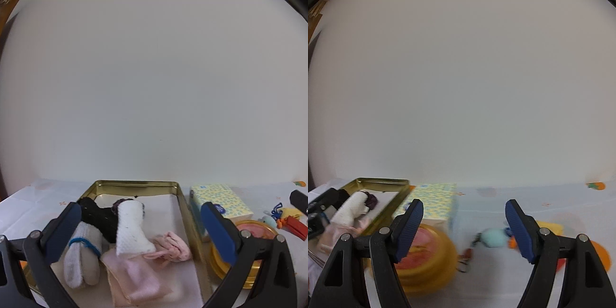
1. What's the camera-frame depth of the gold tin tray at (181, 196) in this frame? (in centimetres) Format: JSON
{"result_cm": 26.6}
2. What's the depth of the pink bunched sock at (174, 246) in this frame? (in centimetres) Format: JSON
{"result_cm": 15.5}
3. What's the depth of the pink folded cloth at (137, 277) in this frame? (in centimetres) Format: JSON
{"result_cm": 10.5}
